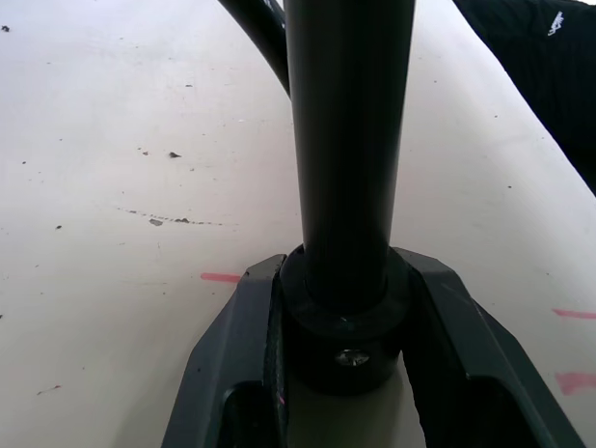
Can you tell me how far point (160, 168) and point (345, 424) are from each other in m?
0.100

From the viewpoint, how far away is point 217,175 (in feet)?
0.435

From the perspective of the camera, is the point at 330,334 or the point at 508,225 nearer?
the point at 330,334

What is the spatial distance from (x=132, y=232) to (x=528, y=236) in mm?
128

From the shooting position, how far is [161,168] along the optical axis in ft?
0.437

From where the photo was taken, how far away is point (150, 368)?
3.47 inches

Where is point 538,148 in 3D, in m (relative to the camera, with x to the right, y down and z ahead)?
(0.103, -0.032, 0.161)

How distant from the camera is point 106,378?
8.6cm

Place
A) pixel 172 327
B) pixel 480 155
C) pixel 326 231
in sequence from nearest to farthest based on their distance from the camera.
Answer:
pixel 326 231
pixel 172 327
pixel 480 155

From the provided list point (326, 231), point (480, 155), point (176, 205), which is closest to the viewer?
point (326, 231)

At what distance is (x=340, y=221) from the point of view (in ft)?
0.204

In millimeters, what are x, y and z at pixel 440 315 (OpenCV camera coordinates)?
(25, 16, 66)

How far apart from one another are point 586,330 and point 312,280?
0.085 metres

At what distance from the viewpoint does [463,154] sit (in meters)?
0.155

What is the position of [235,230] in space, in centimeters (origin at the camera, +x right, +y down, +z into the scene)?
(-1.9, 0.2, 11.8)

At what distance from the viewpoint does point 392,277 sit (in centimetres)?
7.6

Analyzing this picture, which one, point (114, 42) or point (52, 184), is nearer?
point (52, 184)

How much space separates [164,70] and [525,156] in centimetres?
16.4

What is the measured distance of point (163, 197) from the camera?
0.124 metres

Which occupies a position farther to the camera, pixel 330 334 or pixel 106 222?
pixel 106 222

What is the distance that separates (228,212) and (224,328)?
2.43 inches

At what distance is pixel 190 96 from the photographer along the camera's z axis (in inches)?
6.47
